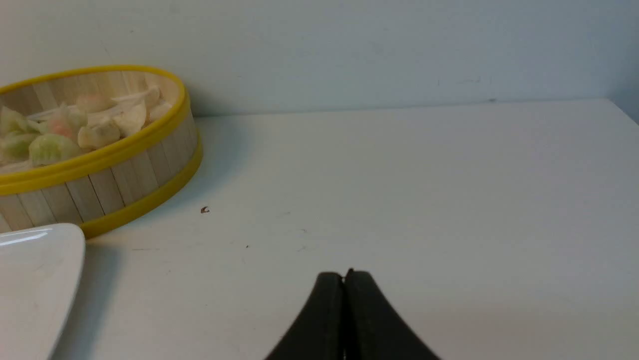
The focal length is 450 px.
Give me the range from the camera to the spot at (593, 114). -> Approximately 52.7 centimeters.
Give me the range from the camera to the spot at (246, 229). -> Approximately 39.1 centimeters.
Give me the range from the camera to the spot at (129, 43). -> Approximately 54.4 centimeters.
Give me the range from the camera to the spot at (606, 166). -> Approximately 43.5 centimeters.
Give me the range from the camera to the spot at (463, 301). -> Approximately 30.9 centimeters.
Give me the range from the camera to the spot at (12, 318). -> Approximately 32.0 centimeters.
